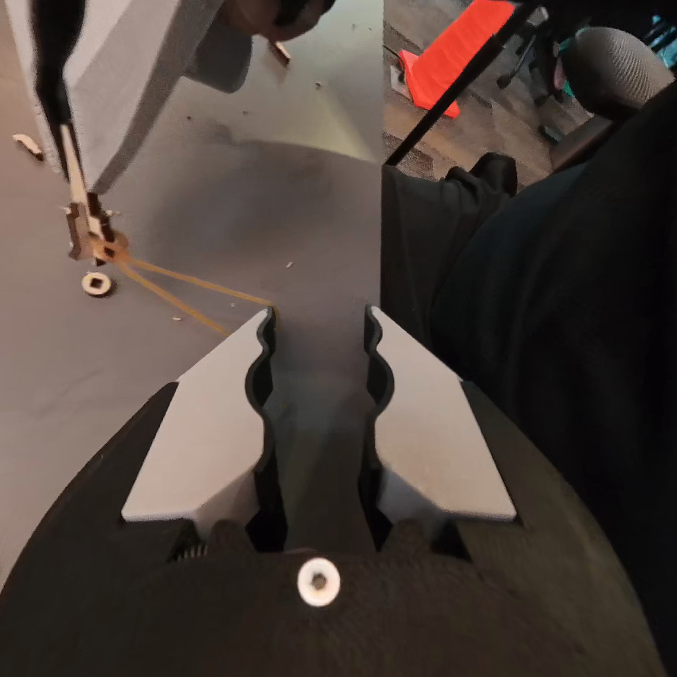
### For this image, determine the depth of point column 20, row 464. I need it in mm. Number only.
106

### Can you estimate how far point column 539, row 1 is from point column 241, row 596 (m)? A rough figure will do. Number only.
0.29

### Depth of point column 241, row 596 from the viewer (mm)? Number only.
46

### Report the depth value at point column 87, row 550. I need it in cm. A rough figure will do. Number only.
5

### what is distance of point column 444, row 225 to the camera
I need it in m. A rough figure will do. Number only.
0.27

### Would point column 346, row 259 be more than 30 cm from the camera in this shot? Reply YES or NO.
NO

